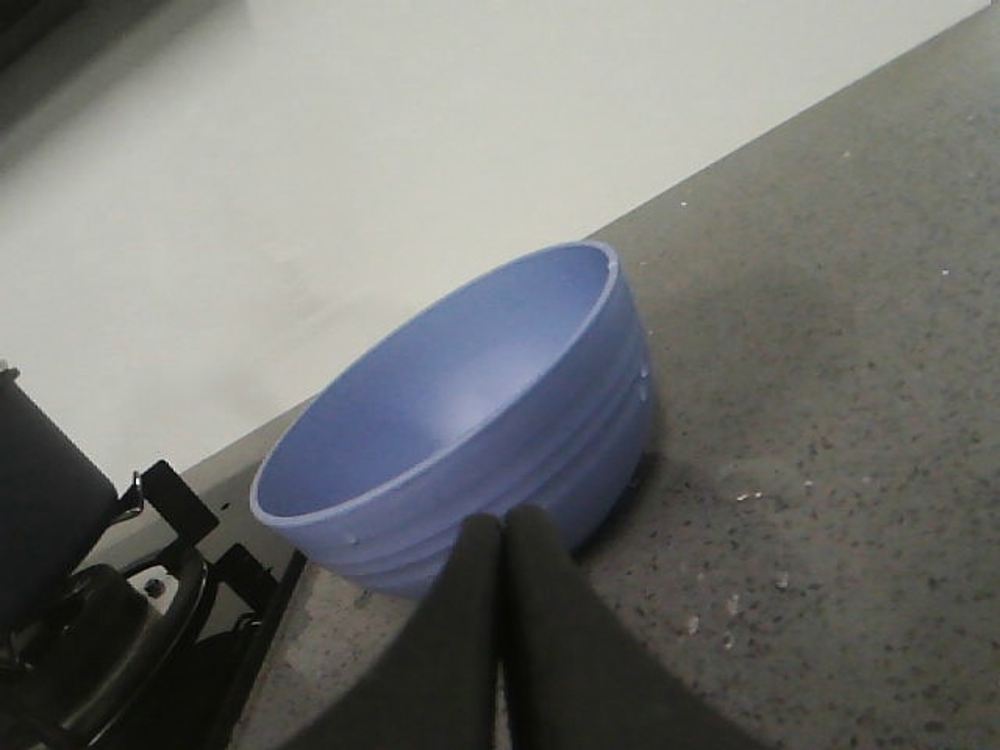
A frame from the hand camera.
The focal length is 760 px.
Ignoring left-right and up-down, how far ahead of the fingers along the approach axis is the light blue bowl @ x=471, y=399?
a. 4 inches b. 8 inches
b
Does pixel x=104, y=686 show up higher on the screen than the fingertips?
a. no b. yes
a
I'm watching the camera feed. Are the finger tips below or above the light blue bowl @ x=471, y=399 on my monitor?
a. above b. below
b
